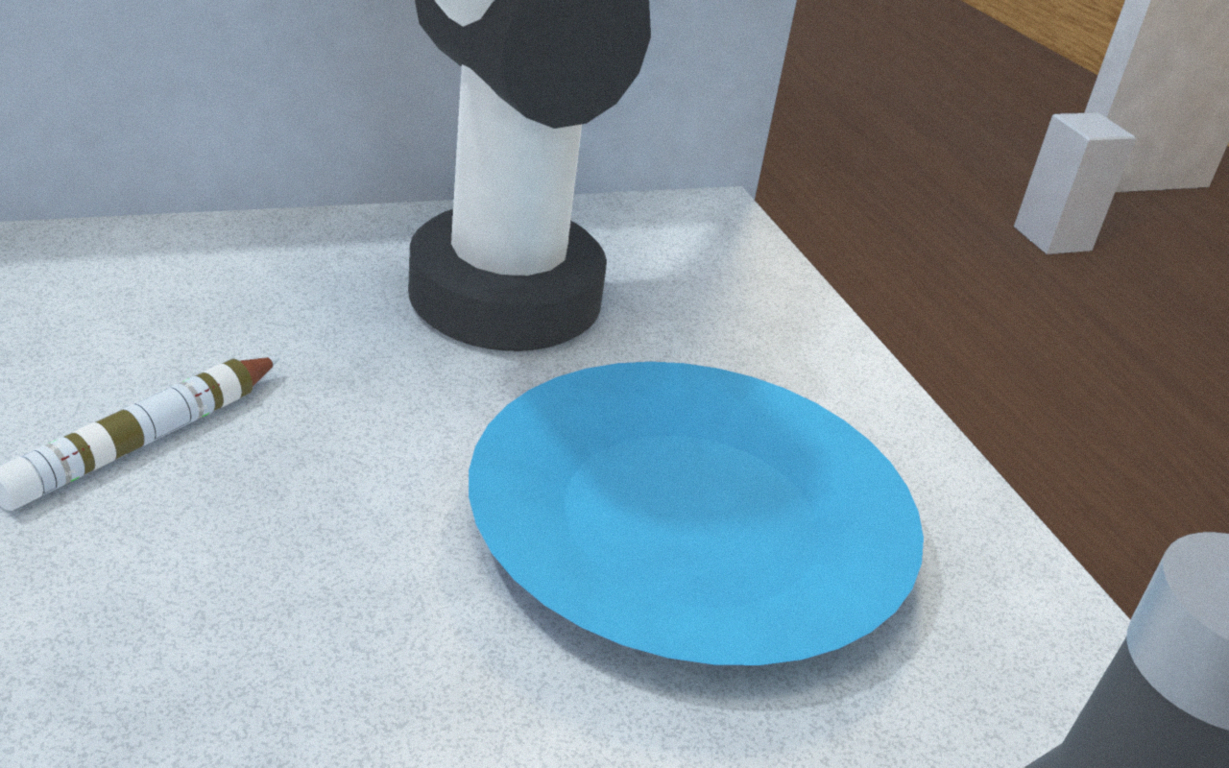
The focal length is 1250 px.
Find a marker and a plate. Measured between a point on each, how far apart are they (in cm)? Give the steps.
Marker: at (127, 430), depth ~ 53.6 cm
Plate: at (695, 513), depth ~ 55.6 cm
Gap in the image plane ~ 24.8 cm
Depth gap = 55.6 - 53.6 = 2.0 cm
Distance = sqrt(gap in the image plane**2 + depth gap**2) = sqrt(24.8**2 + 2.0**2) = 24.9 cm
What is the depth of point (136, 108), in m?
0.679
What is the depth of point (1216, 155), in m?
3.035
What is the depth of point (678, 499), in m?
0.562
